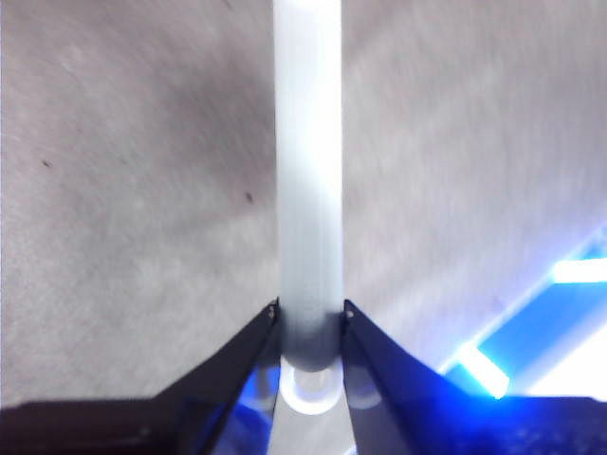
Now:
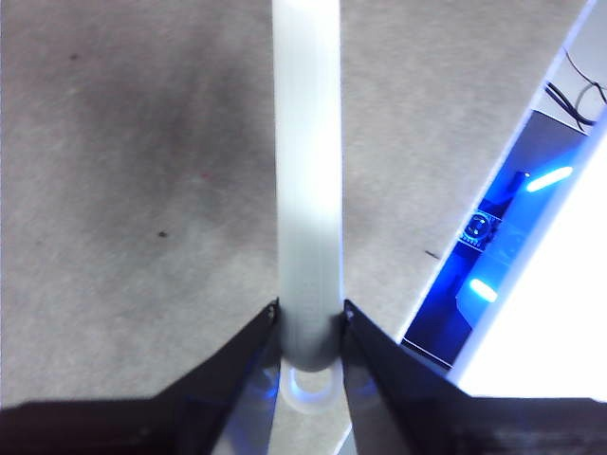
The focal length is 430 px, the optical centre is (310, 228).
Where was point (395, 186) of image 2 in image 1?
[486, 233]
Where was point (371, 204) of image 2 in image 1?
[458, 241]
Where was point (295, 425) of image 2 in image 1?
[309, 424]
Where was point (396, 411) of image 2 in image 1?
on the gripper
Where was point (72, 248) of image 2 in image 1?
[154, 177]
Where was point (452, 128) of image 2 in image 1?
[558, 200]
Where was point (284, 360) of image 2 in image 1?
moved
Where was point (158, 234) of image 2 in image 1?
[245, 195]
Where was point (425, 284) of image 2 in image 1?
[481, 335]
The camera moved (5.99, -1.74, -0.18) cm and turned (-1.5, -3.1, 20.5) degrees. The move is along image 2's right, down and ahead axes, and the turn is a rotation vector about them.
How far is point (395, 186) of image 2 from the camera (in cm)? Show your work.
In image 1: (486, 233)
Lens distortion: small
Corrected for the turn = (486, 233) rotated by (1.5, 3.1, -20.5) degrees = (502, 154)
Disparity in x = 502 - 395 = 107 px
Pixels from centre = 502 - 310 = 192 px
Depth = (focal length * move right - pixels from centre * move ahead) / disparity = (430 * 5.99 - 192 * (-0.18)) / 107 = (2575.7 - (-34.56)) / 107 = 2610.26 / 107 = 24.4 cm
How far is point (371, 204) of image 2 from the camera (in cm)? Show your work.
In image 1: (458, 241)
Lens distortion: small
Corrected for the turn = (458, 241) rotated by (1.5, 3.1, -20.5) degrees = (477, 172)
Disparity in x = 477 - 371 = 106 px
Pixels from centre = 477 - 310 = 167 px
Depth = (focal length * move right - pixels from centre * move ahead) / disparity = (430 * 5.99 - 167 * (-0.18)) / 106 = (2575.7 - (-30.06)) / 106 = 2605.76 / 106 = 24.6 cm
